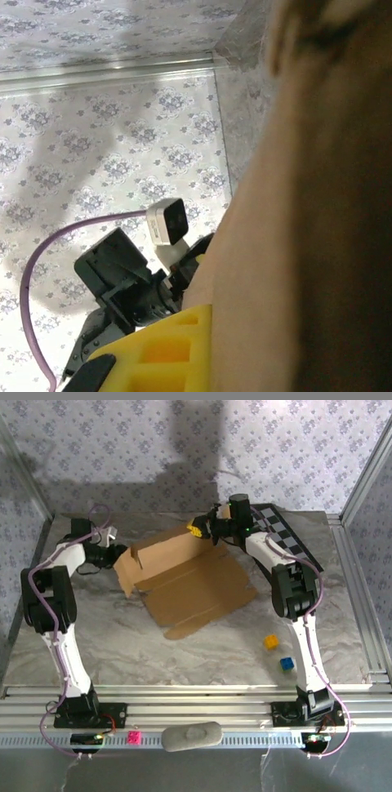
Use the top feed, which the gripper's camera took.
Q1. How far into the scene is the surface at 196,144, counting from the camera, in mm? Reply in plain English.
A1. Roughly 674 mm.

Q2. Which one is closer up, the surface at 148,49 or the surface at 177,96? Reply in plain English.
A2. the surface at 148,49

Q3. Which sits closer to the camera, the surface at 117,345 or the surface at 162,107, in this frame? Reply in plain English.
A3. The surface at 117,345, I think.

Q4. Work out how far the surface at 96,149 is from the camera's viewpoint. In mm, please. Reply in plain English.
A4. Approximately 643 mm.

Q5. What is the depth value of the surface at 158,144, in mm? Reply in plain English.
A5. The surface at 158,144 sits about 661 mm away.

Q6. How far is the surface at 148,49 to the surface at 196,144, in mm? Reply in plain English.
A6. Roughly 206 mm in a straight line.

